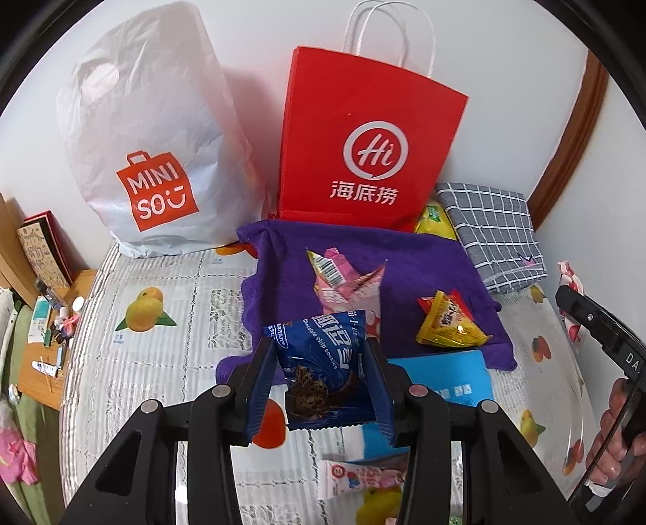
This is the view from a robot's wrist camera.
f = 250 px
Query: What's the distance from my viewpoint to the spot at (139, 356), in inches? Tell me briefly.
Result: 8.5 in, roughly.
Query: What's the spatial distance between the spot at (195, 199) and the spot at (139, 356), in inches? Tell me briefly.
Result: About 7.5 in apart.
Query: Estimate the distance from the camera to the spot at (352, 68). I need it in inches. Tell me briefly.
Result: Its depth is about 7.4 in.
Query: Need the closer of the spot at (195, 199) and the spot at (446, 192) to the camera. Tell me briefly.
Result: The spot at (195, 199) is closer.
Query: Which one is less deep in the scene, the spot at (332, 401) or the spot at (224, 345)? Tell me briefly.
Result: I'd say the spot at (332, 401).
